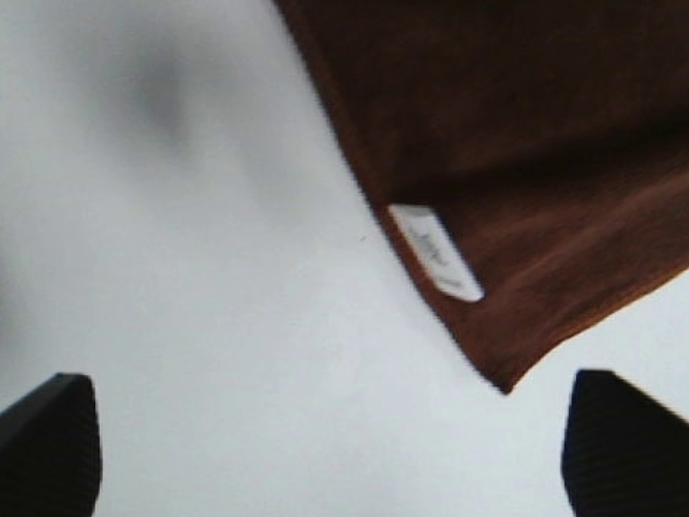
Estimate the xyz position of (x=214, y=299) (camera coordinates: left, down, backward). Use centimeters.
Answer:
(3.9, 1.2, -21.9)

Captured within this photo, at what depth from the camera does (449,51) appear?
19.0cm

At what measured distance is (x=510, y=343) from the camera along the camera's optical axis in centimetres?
23.0

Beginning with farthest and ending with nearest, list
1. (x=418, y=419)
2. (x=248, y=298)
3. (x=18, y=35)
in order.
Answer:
(x=418, y=419) > (x=248, y=298) > (x=18, y=35)

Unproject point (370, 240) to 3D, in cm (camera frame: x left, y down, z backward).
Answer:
(-0.8, -0.5, -21.5)

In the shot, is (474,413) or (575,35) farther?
(474,413)

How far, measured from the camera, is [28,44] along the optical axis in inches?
7.26

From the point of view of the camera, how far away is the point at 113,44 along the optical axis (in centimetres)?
18.6

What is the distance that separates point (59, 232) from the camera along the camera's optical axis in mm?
206

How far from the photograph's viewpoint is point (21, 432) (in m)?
0.095

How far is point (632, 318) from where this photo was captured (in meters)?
0.233

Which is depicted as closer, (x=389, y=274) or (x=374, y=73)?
(x=374, y=73)

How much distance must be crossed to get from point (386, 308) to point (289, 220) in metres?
0.042

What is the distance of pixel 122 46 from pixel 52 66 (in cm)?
1.9

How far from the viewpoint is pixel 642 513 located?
9.8cm

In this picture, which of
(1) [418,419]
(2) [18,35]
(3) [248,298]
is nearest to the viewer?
(2) [18,35]

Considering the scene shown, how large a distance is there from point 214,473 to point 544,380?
11.4 cm

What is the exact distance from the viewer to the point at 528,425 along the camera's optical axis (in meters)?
0.248

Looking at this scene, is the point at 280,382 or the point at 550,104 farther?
the point at 280,382

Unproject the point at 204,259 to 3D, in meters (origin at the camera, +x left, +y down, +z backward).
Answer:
(0.041, 0.000, -0.213)

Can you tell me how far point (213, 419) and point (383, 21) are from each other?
0.136 metres

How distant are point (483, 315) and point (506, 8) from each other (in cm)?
9.1

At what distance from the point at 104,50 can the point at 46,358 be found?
97 mm
